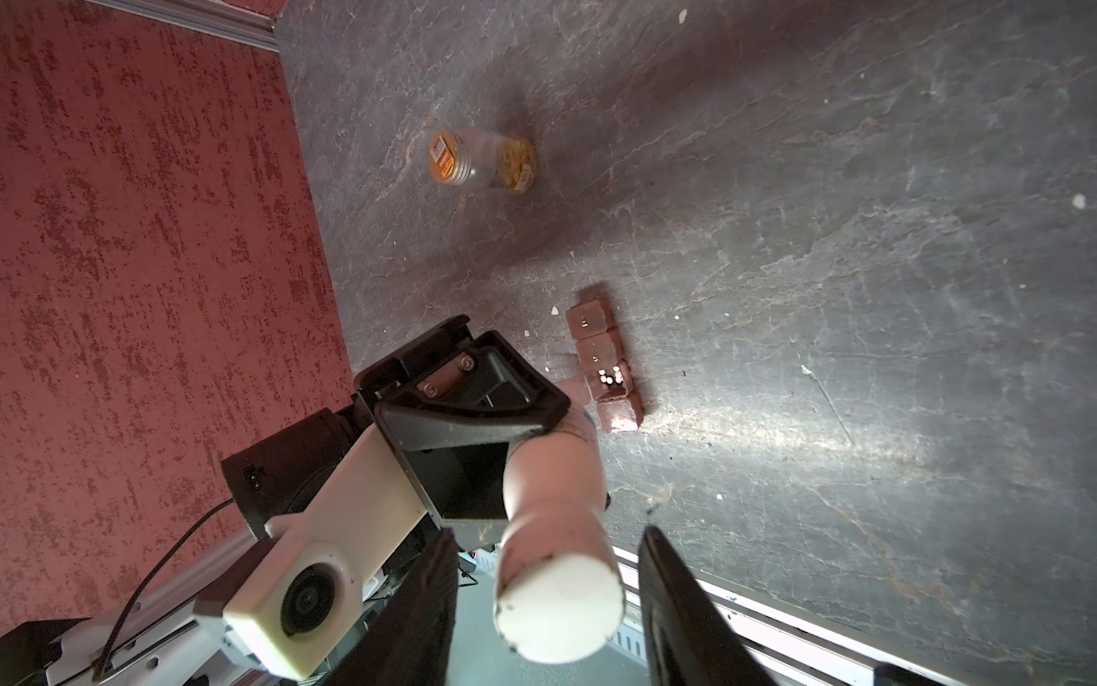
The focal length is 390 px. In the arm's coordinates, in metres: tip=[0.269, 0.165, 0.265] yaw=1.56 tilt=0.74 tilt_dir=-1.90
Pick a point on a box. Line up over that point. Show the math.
Box: pixel (593, 350)
Spot straight below the gripper: (538, 553)
Gap right in the image ≈ -0.131 m (measured in the arm's xy plane; from this camera angle, the point appears right of the landing spot)
Gap up in the image ≈ -0.030 m (measured in the arm's xy plane; from this camera angle, the point appears above the landing spot)
Image right, in the arm's axes = (cos(yaw), sin(yaw)) = (cos(1.56), sin(1.56)) = (0.011, 1.000)
Image up, in the arm's axes = (-sin(yaw), cos(yaw)) = (-1.000, 0.011)
Move = gap right * image right + gap up * image up = -0.131 * (0.011, 1.000) + (-0.030) * (-1.000, 0.011) = (0.029, -0.131) m
Goal = tip + move = (0.269, 0.165) + (0.029, -0.131) = (0.298, 0.034) m
Length of the move = sqrt(0.029^2 + (-0.131)^2) = 0.134 m
Lined up before the move (within 0.02 m)? 0.134 >= 0.02, so no
